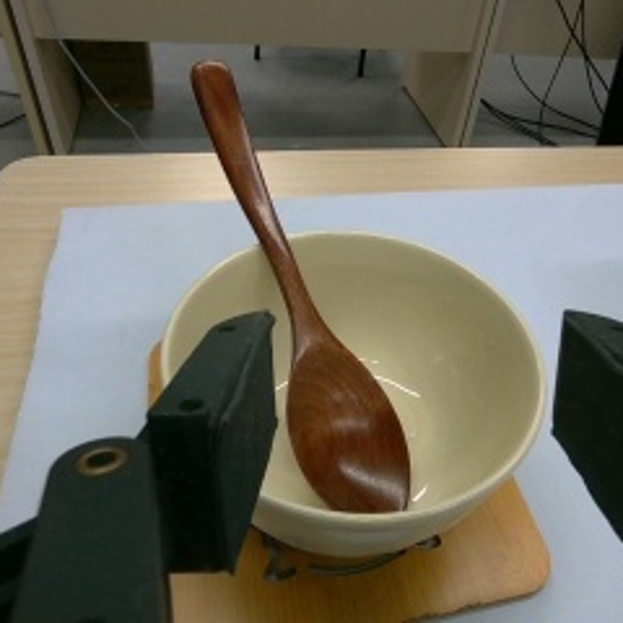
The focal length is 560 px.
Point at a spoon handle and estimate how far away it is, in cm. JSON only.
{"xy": [211, 79], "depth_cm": 21.3}
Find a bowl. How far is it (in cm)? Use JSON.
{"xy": [427, 323], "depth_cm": 23.0}
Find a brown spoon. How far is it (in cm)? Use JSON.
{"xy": [346, 434], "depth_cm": 19.4}
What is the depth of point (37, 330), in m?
0.284
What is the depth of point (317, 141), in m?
1.825
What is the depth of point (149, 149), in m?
1.667
